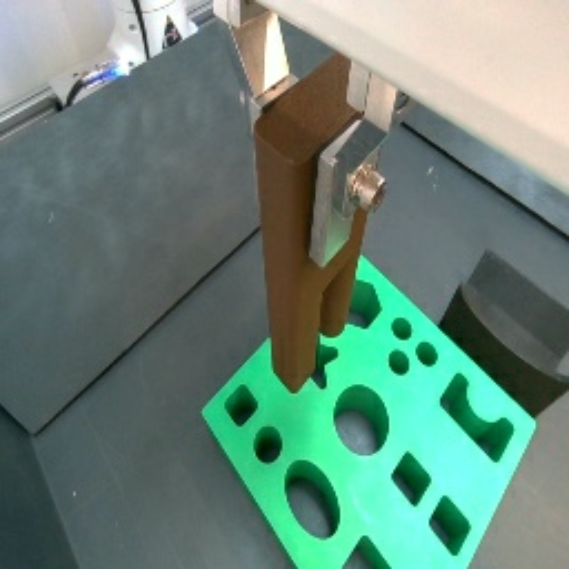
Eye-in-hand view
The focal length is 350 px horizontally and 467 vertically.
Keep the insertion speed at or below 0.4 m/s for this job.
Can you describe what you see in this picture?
A metal gripper holds a brown pronged piece above a green board with variously shaped holes, with a dark curved block beside it on a grey surface.
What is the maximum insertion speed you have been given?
0.4 m/s
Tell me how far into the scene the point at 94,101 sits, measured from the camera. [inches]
15.2
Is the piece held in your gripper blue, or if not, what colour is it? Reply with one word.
Brown
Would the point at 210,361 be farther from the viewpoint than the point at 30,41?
no
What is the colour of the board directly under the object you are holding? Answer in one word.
Green
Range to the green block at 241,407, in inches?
14.8
